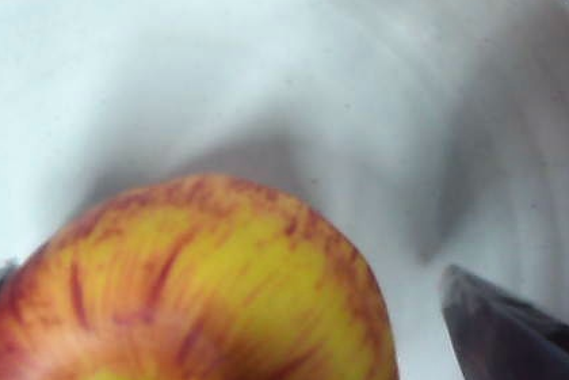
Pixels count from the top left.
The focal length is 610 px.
For the fingers to point straight at the plate at <42, 27>, how much horizontal and vertical travel is needed in cm?
left 4.3, then up 5.2

Need the left-right offset of the apple at <202, 312> wrt the fingertips. Answer in cm.
left 0.4

How far does the arm still need to advance before the fingertips are even with the plate at <42, 27> in cm? Just the number.
2.3

